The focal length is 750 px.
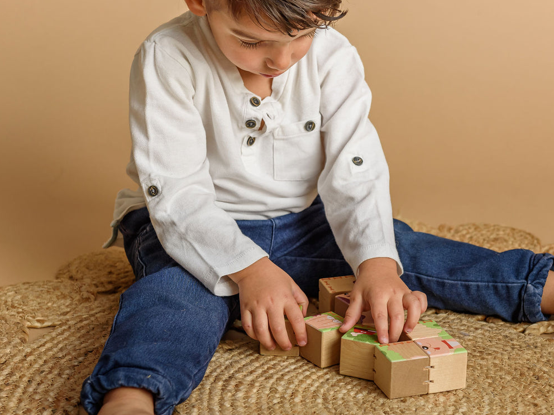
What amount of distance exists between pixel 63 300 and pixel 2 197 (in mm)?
578

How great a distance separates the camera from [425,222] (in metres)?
1.68

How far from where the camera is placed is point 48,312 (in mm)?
1237

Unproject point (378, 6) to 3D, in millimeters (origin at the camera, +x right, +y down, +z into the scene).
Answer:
(276, -542, 2030)

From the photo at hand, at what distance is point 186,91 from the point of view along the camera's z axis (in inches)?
43.8

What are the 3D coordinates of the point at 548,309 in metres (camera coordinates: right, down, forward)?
(0.42, 0.16, 1.15)

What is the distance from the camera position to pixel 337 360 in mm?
1025

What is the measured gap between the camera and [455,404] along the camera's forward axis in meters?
0.91

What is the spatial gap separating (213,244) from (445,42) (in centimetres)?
123

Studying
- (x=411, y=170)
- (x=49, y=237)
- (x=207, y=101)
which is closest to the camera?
(x=207, y=101)

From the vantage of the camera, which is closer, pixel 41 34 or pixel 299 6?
pixel 299 6

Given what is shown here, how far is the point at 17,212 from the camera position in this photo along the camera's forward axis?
1.71m

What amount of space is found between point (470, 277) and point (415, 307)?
23 cm

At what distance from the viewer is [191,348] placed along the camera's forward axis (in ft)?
3.05

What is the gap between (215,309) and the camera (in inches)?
40.9

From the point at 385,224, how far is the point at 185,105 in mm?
349

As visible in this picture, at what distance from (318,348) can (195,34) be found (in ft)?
1.63

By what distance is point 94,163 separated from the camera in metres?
1.90

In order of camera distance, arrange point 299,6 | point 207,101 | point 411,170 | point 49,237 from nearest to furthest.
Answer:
point 299,6 → point 207,101 → point 49,237 → point 411,170

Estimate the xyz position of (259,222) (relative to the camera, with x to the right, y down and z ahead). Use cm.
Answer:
(-3, 2, 121)

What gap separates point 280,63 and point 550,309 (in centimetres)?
57

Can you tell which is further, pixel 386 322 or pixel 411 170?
pixel 411 170

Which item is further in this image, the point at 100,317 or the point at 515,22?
the point at 515,22
